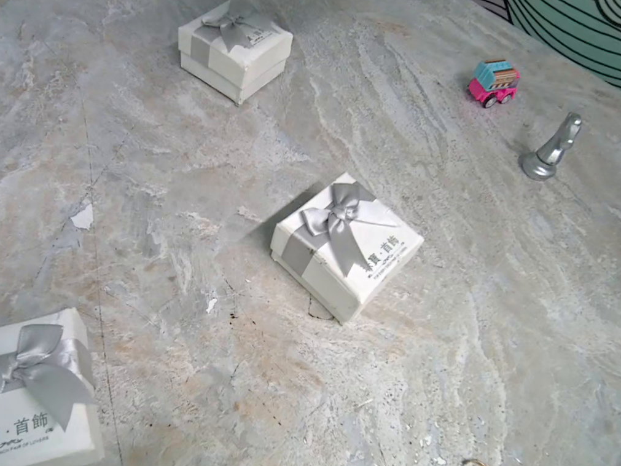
Q: check: width of the box at (343, 243) < 40 mm? (yes/no)
A: No
Q: What's nearer the camera in this picture, the box at (343, 243) or the bow at (233, 23)?
A: The box
